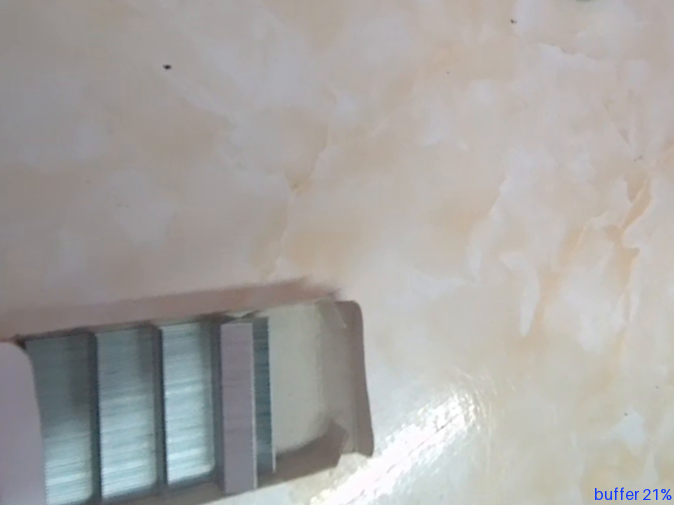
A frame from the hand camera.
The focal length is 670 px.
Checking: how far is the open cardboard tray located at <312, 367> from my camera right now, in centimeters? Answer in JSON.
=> {"result_cm": 19}
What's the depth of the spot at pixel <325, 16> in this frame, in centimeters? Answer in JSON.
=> {"result_cm": 19}
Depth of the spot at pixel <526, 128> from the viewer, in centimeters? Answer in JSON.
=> {"result_cm": 22}
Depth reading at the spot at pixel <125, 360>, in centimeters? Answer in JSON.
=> {"result_cm": 16}
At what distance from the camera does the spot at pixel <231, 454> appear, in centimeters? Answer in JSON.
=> {"result_cm": 17}
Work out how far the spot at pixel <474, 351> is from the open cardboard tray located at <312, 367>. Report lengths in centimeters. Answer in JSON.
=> {"result_cm": 5}
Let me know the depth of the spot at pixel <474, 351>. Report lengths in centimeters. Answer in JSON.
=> {"result_cm": 21}
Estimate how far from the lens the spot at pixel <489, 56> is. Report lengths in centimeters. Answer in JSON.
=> {"result_cm": 21}
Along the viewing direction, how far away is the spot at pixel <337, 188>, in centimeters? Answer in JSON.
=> {"result_cm": 19}
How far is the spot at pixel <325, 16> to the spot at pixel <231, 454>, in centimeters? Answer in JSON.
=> {"result_cm": 11}
